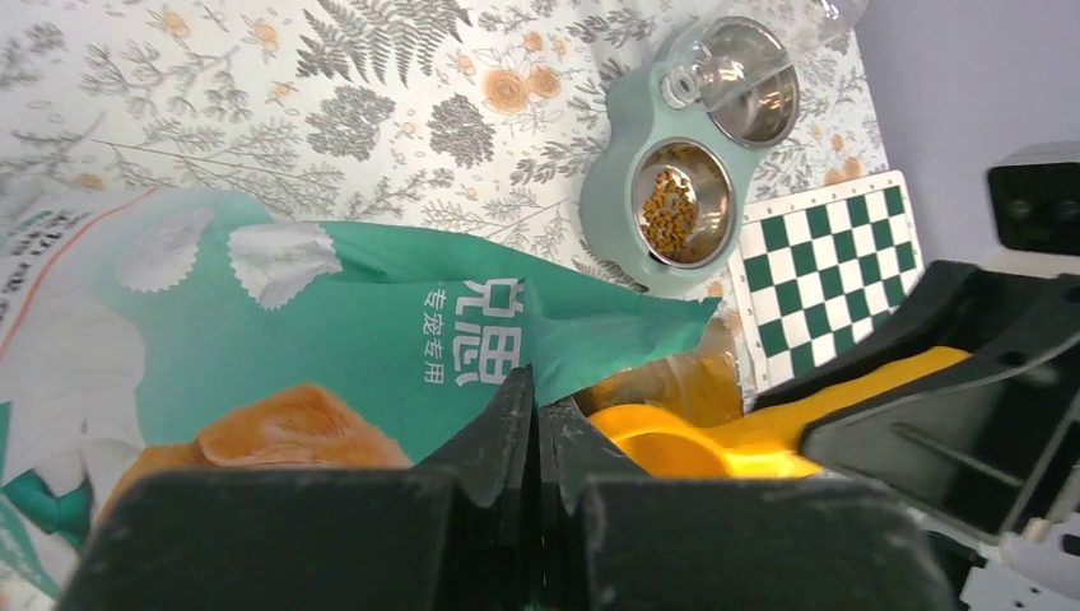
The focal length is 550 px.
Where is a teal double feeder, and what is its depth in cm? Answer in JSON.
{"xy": [611, 191], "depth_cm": 48.6}
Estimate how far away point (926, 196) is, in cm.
71.9
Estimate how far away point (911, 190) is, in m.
0.724
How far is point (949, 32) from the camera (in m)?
0.638
